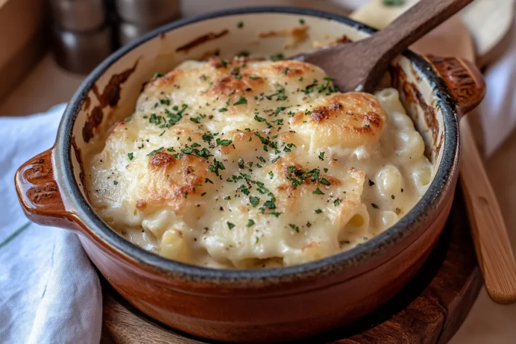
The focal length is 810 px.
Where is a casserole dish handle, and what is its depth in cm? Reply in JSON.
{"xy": [42, 192], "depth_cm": 36.2}
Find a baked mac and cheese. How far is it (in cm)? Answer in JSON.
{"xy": [257, 166], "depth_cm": 38.6}
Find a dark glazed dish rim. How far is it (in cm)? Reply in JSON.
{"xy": [273, 273], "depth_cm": 32.2}
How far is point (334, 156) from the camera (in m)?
0.386
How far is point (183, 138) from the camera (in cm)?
39.6
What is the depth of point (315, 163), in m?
0.383
